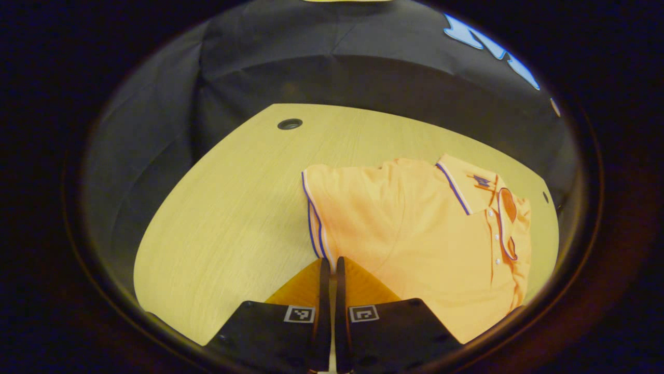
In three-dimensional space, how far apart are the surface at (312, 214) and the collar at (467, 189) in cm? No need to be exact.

25

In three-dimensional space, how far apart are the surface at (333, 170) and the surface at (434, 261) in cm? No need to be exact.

19

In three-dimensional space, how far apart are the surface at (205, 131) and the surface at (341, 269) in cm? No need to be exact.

85

